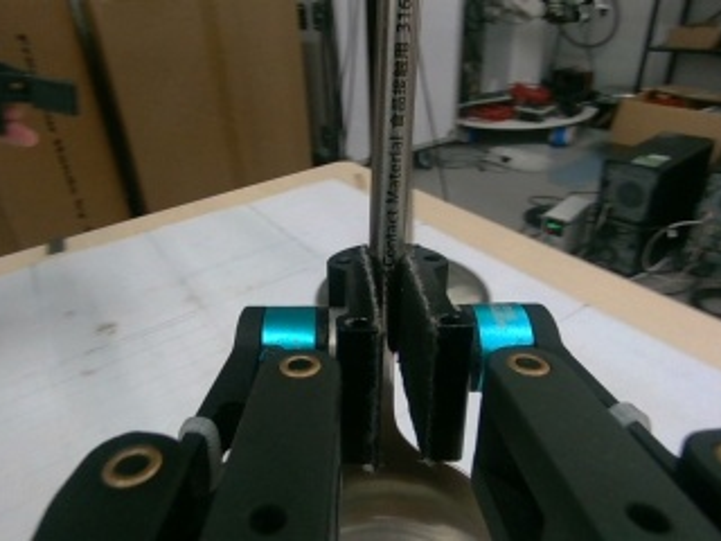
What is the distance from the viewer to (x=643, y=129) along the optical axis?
2386mm

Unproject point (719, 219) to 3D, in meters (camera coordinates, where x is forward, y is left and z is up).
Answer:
(1.486, -1.050, 0.149)

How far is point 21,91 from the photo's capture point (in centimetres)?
34.0

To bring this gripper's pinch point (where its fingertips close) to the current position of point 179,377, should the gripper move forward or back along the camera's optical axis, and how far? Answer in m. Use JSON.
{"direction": "forward", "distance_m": 0.237}

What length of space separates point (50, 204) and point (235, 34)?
847 mm

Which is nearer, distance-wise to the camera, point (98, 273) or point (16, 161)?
point (98, 273)

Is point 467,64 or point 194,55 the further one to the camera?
point 467,64

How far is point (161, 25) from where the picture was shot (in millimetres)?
1523

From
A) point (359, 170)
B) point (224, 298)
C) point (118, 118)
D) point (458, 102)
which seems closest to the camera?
point (224, 298)

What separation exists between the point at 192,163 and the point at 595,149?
2130mm

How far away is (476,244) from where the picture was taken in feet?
1.71

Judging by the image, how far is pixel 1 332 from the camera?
1.337 ft

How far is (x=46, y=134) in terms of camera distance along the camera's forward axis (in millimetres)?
1307

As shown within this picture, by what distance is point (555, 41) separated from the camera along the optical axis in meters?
3.20

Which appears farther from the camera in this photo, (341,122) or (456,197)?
(456,197)

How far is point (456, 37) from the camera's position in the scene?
2.51m

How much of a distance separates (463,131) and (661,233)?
5.317 ft

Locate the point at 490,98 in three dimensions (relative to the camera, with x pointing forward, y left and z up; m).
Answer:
(2.910, -0.755, 1.011)

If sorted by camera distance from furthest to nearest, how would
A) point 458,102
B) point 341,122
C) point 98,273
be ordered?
point 458,102 > point 341,122 > point 98,273

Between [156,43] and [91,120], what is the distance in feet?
1.06

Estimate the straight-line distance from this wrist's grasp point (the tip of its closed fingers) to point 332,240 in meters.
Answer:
0.42

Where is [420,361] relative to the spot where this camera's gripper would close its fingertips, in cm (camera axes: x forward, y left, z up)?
(-2.6, -0.8, -1.0)

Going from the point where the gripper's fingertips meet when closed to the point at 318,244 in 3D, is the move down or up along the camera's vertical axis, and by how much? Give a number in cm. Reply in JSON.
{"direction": "up", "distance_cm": 3.4}

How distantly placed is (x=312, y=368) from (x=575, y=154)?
2.91 metres

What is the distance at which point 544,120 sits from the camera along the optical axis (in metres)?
2.79

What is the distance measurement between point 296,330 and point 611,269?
69.83 inches

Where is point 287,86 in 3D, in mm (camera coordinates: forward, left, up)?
(1873, 284, 709)
